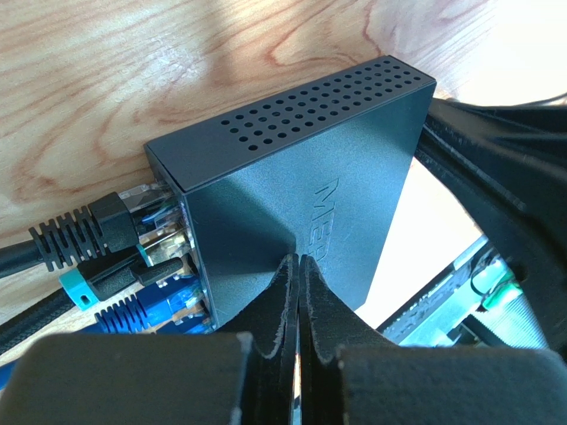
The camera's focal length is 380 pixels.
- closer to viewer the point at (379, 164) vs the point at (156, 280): the point at (156, 280)
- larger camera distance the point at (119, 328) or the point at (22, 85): the point at (119, 328)
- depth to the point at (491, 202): 14 cm
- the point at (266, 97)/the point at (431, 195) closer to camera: the point at (266, 97)
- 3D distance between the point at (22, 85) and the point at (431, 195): 26 cm
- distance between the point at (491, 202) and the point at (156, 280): 12 cm
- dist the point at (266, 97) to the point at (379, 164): 5 cm
